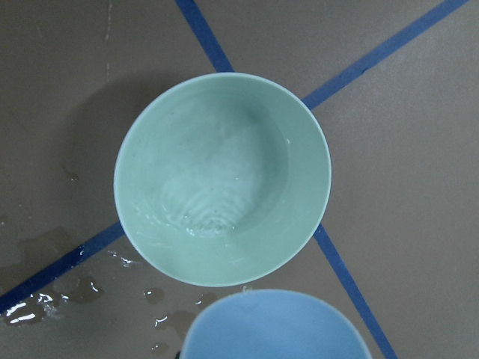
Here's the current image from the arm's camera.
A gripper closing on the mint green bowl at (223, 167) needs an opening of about 119 mm.
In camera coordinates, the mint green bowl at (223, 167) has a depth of 225 mm.
